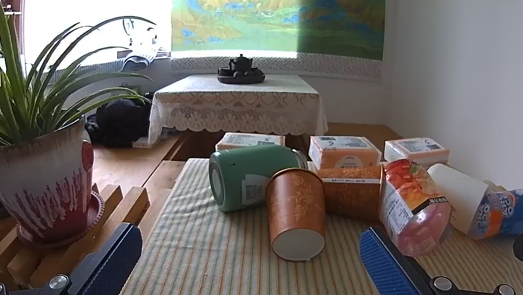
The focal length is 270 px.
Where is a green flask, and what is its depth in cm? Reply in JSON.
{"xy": [245, 176], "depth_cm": 31.3}
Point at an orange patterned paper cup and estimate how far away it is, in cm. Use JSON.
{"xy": [295, 213], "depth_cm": 25.3}
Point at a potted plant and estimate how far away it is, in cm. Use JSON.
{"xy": [43, 180], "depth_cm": 22.3}
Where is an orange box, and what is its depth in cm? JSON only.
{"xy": [353, 191], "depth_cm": 30.4}
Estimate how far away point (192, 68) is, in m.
1.732
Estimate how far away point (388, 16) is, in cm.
155.2
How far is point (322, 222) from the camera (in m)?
0.253
